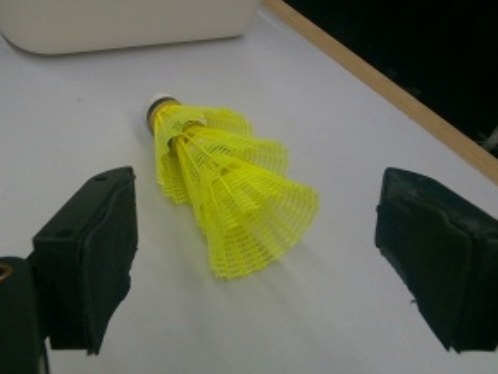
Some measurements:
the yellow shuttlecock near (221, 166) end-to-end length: 10.8 centimetres
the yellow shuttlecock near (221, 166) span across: 6.9 centimetres
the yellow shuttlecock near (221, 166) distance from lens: 19.6 centimetres
